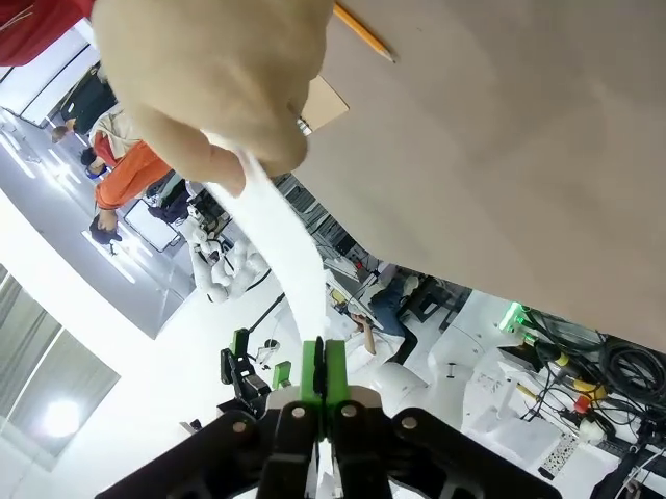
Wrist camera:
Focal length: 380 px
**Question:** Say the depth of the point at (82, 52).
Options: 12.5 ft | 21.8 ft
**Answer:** 12.5 ft

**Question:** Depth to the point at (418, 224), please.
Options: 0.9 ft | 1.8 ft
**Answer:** 1.8 ft

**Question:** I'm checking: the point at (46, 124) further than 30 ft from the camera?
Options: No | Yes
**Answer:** No

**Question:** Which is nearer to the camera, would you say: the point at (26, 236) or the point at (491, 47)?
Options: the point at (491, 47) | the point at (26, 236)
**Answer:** the point at (491, 47)

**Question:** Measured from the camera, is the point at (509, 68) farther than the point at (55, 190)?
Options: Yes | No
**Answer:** No

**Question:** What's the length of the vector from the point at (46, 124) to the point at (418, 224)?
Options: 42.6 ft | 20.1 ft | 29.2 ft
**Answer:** 20.1 ft

